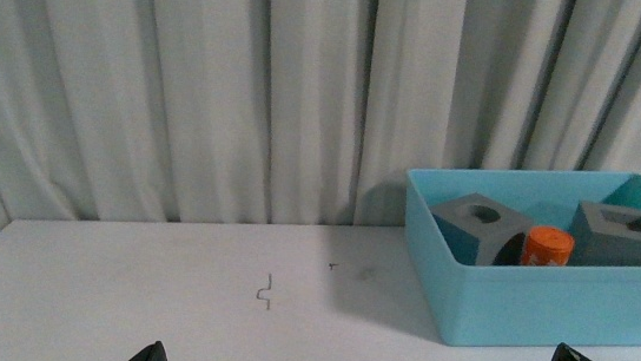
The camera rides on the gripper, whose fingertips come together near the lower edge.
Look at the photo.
I need to move sideways to line up with the blue box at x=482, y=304, and the move is 6 inches to the right.
In the gripper's forward direction, the gap from the tips to the blue box measures 11 inches.
